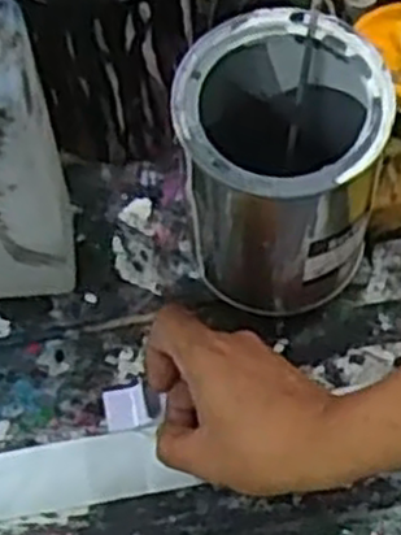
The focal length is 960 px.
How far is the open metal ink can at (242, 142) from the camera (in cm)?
54.1
